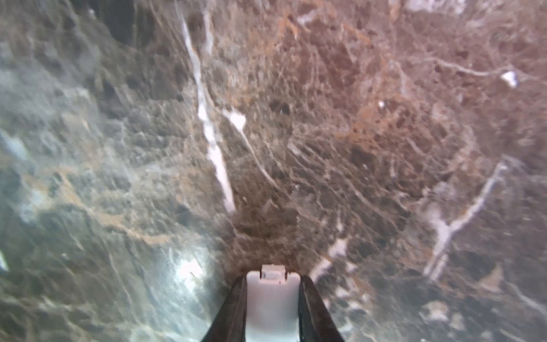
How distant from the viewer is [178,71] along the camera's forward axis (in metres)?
0.09

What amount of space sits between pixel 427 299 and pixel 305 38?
14.4 centimetres

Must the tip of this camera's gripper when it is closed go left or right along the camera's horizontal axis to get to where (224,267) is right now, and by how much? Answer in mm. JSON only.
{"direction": "left", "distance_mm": 23}

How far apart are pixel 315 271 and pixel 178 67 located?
0.12 m

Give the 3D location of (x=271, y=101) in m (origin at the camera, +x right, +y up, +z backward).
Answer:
(0.000, 0.034, -0.092)

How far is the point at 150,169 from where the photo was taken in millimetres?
91

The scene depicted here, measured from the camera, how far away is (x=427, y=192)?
0.331 feet

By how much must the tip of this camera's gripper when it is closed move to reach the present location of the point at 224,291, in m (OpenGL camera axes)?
(-0.023, -0.003, -0.003)

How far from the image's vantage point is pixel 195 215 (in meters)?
0.09

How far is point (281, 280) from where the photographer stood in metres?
0.09

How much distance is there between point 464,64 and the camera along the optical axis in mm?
97

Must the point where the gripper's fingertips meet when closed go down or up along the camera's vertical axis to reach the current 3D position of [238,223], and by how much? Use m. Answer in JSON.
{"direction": "up", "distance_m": 0.029}

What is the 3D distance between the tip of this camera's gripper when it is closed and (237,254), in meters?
0.02

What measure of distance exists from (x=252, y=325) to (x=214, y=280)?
26 mm

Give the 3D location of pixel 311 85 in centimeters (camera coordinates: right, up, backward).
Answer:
(1.9, 4.1, -9.3)

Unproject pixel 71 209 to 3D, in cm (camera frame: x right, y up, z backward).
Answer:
(-9.4, -1.4, -8.9)

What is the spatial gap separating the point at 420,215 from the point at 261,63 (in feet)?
0.36

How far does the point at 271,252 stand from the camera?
0.319 ft

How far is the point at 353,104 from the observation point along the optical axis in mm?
95

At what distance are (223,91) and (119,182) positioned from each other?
6.3 cm

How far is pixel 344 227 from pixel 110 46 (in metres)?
0.14

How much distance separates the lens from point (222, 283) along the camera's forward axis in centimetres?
9.7
